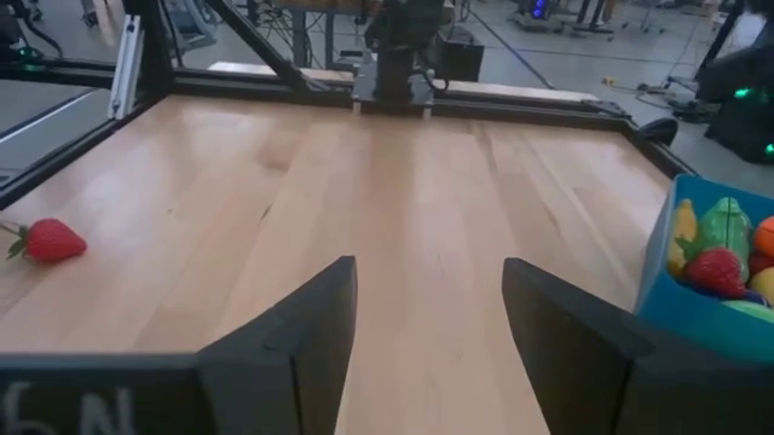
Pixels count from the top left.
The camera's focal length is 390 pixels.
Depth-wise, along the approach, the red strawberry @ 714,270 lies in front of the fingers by 15.7 cm.
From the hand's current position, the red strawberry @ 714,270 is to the right.
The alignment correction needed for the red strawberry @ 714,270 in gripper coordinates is 23.1 cm to the right and 8.1 cm down.
